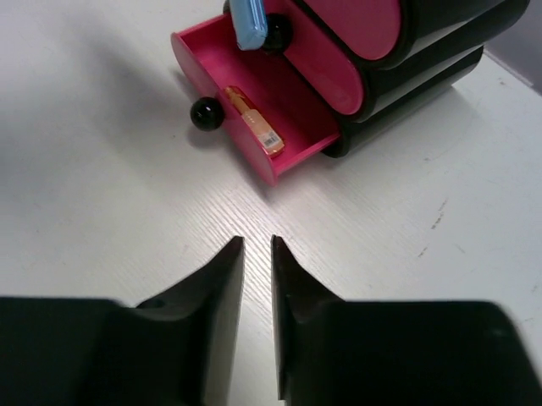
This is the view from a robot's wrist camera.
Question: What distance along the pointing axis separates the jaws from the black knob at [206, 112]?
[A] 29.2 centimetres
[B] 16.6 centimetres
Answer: B

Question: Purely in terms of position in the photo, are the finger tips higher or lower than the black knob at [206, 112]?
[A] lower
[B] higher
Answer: A

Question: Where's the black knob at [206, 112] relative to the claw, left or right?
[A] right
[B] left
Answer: B

